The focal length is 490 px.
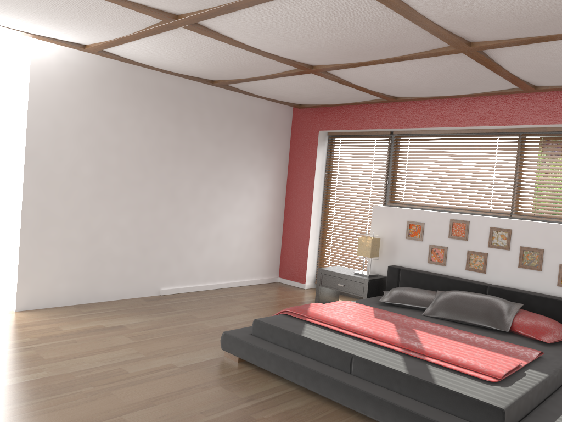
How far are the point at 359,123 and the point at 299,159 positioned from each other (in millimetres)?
1046

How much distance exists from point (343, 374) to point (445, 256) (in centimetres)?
245

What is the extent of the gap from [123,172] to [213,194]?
120 cm

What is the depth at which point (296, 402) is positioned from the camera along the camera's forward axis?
3.01 meters

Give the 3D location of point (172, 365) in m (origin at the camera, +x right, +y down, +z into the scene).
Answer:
(-0.76, 1.09, 3.43)

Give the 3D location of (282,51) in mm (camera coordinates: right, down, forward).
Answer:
(15, -1218, 3732)

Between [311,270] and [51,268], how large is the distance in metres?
3.24

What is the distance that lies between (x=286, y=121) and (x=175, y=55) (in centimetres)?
276

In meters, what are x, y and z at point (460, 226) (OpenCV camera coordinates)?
(1.82, 0.16, 4.94)

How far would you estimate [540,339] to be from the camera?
3.65m

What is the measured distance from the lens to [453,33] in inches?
121

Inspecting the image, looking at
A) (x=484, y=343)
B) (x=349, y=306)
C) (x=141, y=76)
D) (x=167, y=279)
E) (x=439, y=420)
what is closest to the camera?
(x=439, y=420)

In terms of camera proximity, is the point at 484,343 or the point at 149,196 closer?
the point at 484,343

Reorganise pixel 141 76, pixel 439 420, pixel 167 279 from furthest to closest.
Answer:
pixel 167 279 → pixel 141 76 → pixel 439 420

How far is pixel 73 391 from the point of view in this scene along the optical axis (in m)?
2.90

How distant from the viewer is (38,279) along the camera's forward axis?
450cm

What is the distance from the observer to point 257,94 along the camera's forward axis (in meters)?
5.66

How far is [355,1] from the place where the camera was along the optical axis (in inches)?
106

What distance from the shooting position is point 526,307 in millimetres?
4318

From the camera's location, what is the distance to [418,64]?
3.80 m

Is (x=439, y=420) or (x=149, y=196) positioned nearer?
(x=439, y=420)

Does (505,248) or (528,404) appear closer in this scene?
(528,404)

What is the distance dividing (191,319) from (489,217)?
9.96ft
